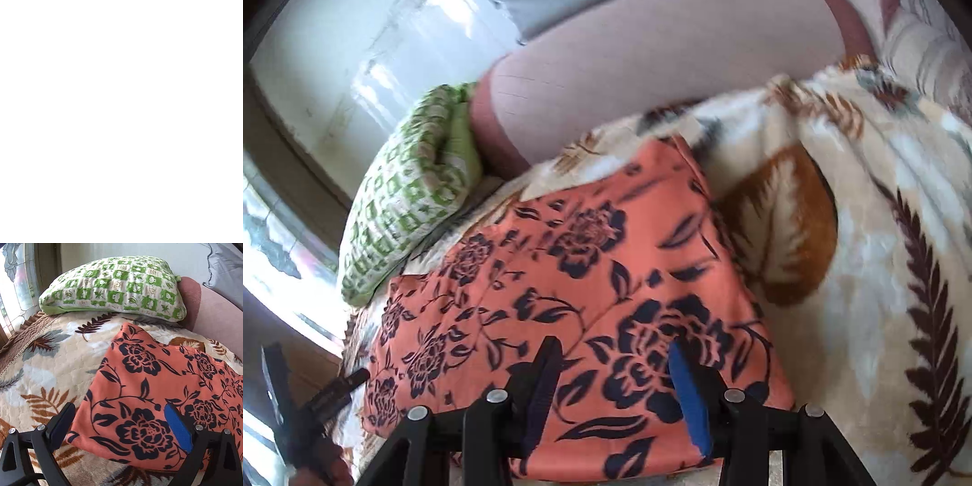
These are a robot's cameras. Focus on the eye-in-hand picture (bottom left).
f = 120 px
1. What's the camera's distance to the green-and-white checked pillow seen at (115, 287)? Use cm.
26.5
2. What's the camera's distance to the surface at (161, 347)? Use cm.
24.4
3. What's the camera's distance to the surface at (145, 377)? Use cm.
17.1
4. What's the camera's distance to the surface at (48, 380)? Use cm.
18.4
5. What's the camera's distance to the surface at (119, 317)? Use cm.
32.3
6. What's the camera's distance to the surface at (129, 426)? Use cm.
12.4
